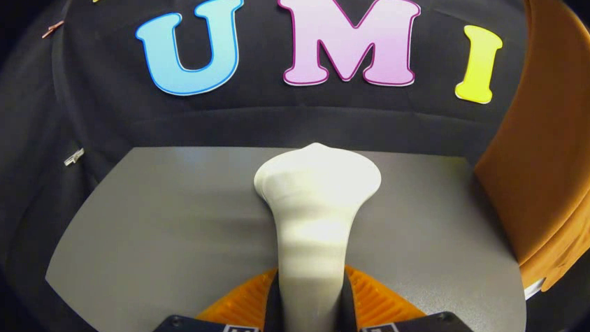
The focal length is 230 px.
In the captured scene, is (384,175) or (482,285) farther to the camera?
(384,175)

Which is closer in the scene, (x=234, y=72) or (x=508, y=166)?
(x=508, y=166)

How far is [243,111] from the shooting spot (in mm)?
647

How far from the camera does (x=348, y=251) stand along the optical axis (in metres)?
0.17

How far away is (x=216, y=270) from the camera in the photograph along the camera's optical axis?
0.16 meters

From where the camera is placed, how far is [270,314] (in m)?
0.08

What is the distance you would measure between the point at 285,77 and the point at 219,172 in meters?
0.43

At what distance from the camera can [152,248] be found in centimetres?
17.4

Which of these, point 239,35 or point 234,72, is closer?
point 239,35

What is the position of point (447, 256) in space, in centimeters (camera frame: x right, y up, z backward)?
(12.7, -8.6, -14.7)

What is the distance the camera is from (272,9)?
1.464 feet

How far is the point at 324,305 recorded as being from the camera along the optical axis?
3.86 inches

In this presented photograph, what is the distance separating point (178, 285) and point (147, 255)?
0.05 meters

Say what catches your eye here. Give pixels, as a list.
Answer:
- garment steamer (313, 231)

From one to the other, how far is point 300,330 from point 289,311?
0.01 metres

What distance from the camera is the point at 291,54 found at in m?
0.53

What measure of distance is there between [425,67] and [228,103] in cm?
57.9

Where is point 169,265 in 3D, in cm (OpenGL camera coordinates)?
(-11.2, -9.7, -16.1)
